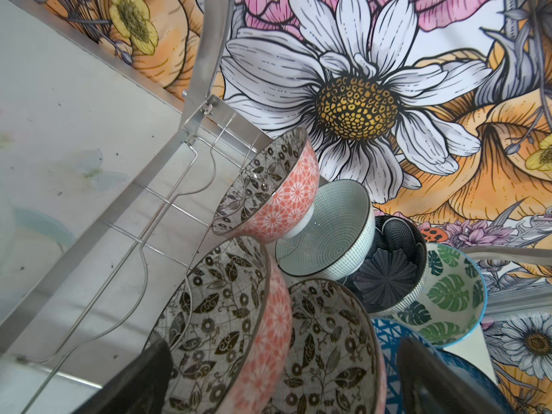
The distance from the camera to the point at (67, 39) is 11.7 inches.
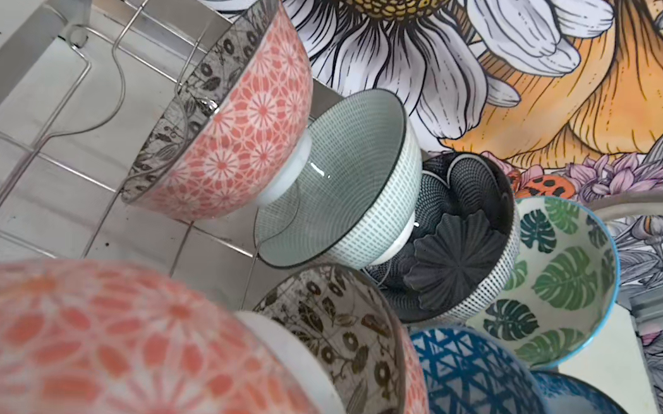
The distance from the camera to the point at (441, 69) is 14.3 inches.
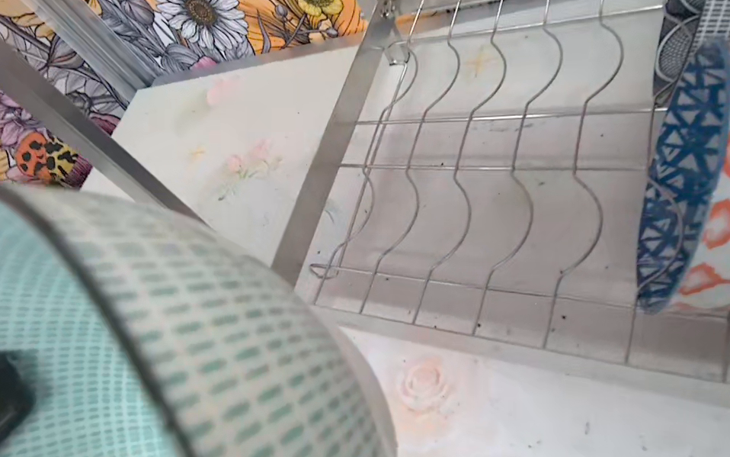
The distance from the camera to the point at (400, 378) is 13.4 inches.
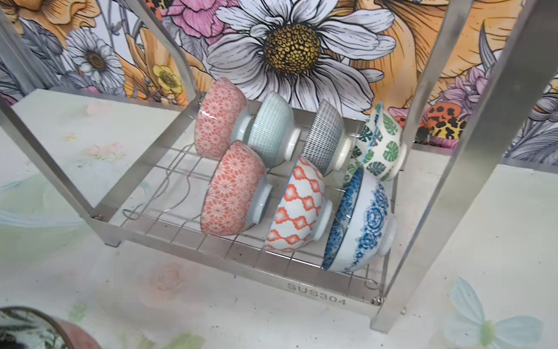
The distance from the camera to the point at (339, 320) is 12.6 inches.
